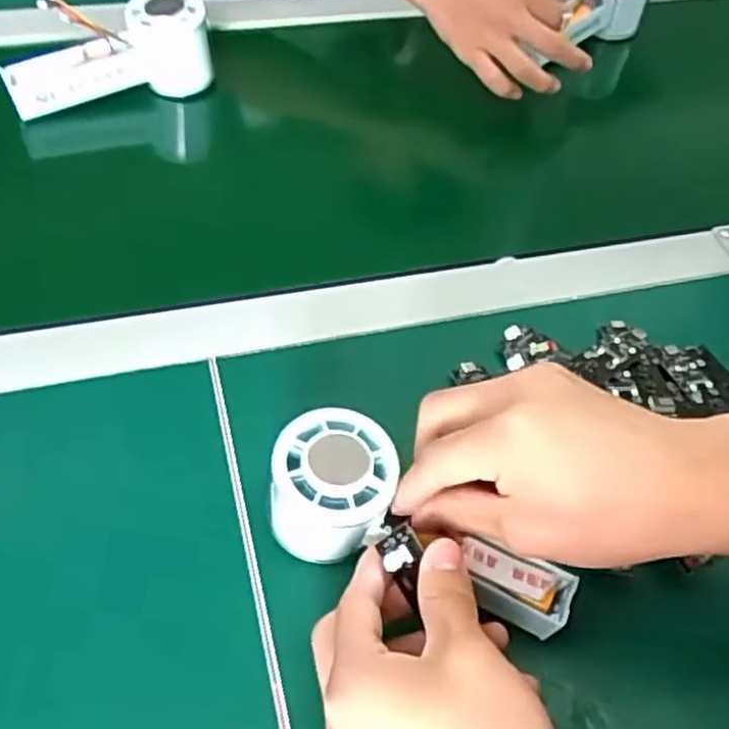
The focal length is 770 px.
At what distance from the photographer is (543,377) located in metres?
0.318

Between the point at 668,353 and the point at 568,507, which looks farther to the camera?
the point at 668,353

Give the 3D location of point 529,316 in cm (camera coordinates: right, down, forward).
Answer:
(10.5, -3.1, 49.2)

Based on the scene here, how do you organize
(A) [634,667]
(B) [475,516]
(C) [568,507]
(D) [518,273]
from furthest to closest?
(D) [518,273], (A) [634,667], (B) [475,516], (C) [568,507]

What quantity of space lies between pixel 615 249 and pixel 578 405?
0.872ft

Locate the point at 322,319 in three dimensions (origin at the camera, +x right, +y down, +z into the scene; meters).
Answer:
(-0.027, -0.029, 0.496)

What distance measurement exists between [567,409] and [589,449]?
0.018 m

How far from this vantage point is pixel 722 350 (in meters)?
0.497

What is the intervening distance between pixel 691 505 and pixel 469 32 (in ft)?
1.353

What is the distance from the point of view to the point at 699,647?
37.6 cm

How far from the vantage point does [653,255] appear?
0.537 m

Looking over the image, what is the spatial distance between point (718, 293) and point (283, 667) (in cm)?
37.3

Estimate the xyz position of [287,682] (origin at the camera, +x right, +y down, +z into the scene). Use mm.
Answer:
(-35, 145, 353)

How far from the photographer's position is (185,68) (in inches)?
23.14

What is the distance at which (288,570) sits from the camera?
1.249 feet

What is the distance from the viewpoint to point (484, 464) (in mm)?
311

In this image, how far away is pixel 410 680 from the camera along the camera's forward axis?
0.914ft

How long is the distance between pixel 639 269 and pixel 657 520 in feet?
0.919

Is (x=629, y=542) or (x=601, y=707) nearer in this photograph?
(x=629, y=542)

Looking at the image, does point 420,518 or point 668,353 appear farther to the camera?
point 668,353

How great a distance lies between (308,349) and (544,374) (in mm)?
179

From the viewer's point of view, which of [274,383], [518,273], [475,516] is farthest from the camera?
[518,273]

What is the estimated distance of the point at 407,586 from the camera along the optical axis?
343mm
